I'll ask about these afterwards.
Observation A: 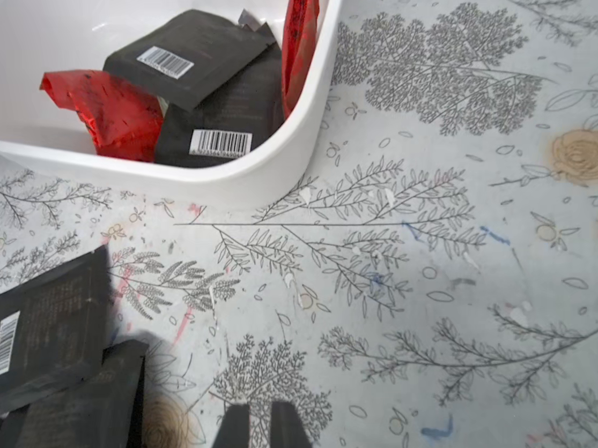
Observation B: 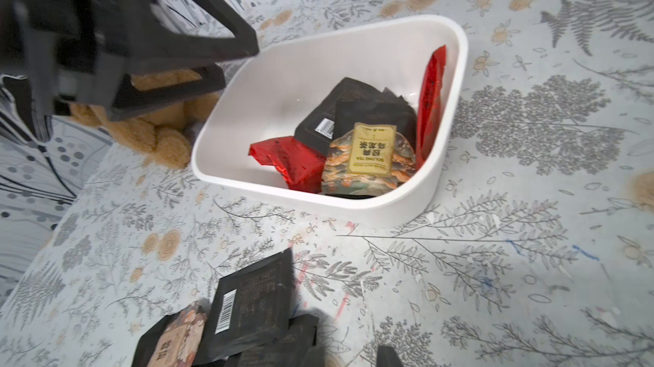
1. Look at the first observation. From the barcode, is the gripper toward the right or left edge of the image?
right
